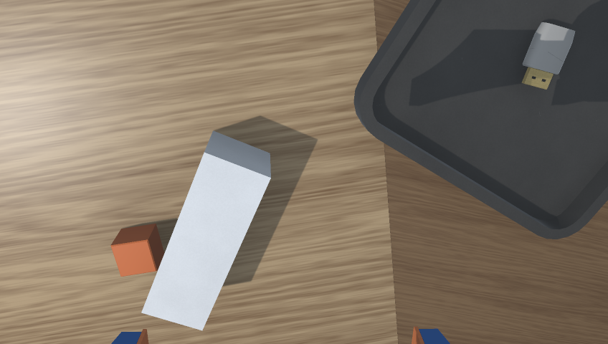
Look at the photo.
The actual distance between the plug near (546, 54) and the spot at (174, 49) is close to 0.20 meters.
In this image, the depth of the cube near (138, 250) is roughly 0.24 meters.
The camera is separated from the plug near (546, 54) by 0.23 meters.
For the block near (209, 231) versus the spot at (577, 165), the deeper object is the spot at (577, 165).
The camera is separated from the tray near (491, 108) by 0.25 meters.
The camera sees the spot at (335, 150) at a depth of 0.26 meters.
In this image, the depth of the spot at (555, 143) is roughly 0.26 meters.
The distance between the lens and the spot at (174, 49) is 0.23 meters.
